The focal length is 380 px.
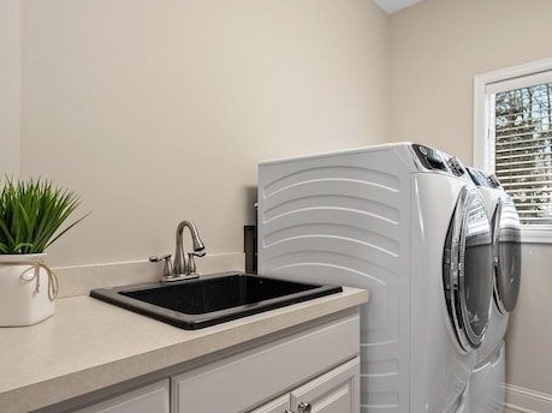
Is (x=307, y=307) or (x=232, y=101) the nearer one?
(x=307, y=307)

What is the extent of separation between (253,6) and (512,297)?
214cm

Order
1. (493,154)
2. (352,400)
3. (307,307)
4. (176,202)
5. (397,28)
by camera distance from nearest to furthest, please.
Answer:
(307,307) < (352,400) < (176,202) < (493,154) < (397,28)

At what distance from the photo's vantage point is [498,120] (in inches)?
106

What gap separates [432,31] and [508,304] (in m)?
2.02

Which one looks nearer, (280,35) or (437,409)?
(437,409)

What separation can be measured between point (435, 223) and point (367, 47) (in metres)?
2.05

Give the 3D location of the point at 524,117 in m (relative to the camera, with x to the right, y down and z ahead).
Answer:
(1.62, -0.58, 2.58)

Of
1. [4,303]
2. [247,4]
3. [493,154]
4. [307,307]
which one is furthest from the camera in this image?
[493,154]

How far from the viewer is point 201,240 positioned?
5.07ft

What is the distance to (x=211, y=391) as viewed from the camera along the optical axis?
33.3 inches

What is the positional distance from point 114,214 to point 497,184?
79.9 inches

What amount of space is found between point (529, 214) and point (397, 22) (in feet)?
5.88

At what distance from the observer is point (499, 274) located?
201 centimetres

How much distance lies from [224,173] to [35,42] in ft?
2.83

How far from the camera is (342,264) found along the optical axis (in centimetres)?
147

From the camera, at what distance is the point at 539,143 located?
2.52 metres

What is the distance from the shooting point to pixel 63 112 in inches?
49.5

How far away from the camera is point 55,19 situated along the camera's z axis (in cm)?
125

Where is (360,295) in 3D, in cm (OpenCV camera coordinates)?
(29, 31, 132)

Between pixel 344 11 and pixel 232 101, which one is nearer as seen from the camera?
pixel 232 101

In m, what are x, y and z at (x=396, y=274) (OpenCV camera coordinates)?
(0.42, 0.24, 1.33)

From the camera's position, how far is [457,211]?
144cm
